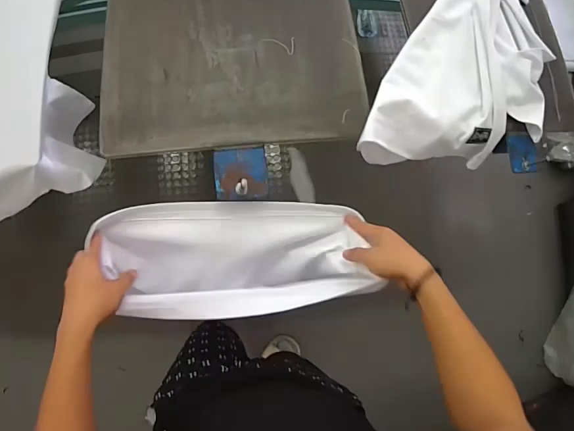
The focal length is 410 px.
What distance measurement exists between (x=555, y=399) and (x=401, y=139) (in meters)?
1.536

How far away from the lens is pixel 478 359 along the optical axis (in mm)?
396

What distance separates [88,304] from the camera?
42.1 centimetres

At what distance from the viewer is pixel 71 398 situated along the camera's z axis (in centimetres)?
35.9

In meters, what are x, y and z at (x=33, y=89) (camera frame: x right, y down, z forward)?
(-0.390, -0.187, 0.510)

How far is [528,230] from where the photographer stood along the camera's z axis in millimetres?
1589

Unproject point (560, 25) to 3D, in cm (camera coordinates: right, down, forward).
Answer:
(136.2, -92.0, 150.6)

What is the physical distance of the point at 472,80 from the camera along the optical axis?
61.8 centimetres

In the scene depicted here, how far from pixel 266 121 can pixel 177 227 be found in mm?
197

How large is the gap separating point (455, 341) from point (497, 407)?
9.5 centimetres

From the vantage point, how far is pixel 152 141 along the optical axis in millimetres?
545

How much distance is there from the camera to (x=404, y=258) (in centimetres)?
49.8

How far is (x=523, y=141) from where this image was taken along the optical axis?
0.642 meters

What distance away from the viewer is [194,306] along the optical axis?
498 mm

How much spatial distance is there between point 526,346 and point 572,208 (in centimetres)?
67.5

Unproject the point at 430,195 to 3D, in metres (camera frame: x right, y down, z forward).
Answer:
(0.662, -0.086, 1.790)
